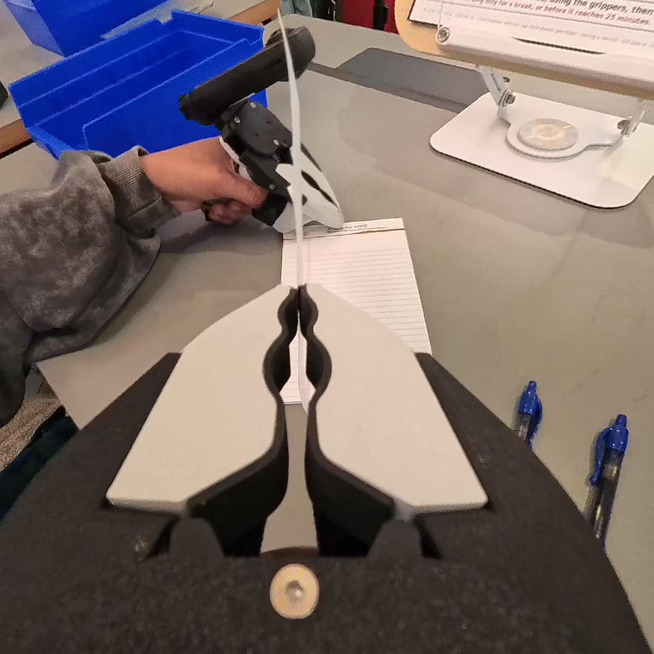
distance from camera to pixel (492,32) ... 0.356 metres
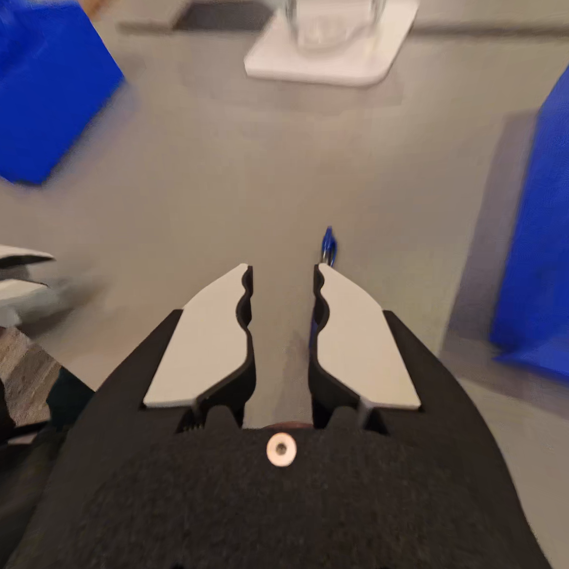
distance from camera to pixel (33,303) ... 0.318 metres
